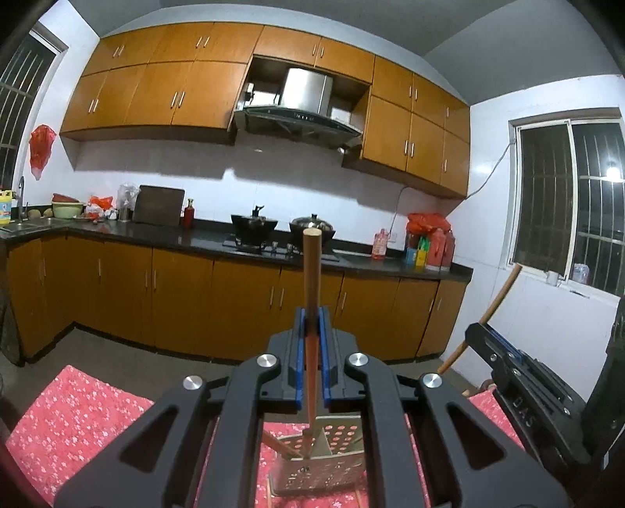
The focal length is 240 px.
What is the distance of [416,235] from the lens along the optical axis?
6.675ft

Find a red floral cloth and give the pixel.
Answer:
(78,410)

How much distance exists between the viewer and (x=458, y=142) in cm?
171.5

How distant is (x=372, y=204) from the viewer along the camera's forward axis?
6.637ft

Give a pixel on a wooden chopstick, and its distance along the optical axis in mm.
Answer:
[313,274], 98 mm

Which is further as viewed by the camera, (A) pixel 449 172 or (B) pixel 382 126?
(A) pixel 449 172

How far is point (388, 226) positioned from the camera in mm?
2092

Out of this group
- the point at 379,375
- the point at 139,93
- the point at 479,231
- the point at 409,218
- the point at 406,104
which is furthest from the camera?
the point at 409,218

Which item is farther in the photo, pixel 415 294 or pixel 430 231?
pixel 430 231

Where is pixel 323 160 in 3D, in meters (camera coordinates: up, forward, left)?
(0.772, 1.865, -0.099)

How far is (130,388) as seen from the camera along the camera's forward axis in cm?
86.6

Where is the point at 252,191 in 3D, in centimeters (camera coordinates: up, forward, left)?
(49.1, 177.9, 45.4)

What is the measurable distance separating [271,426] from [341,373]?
410 millimetres

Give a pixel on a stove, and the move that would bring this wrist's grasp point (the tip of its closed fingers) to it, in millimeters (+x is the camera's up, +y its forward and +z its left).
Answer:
(275,250), offset (64, 1322, 221)

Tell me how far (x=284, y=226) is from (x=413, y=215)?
46.95 inches

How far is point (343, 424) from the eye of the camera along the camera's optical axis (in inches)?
10.31

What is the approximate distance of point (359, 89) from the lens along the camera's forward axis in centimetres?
155.6

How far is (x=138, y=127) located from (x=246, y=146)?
878 mm

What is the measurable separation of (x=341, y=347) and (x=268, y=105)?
154.6 centimetres

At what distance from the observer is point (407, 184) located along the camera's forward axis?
2006 millimetres

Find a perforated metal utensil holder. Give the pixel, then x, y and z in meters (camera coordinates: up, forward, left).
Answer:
[335,442], at (-0.263, 0.261, -0.034)
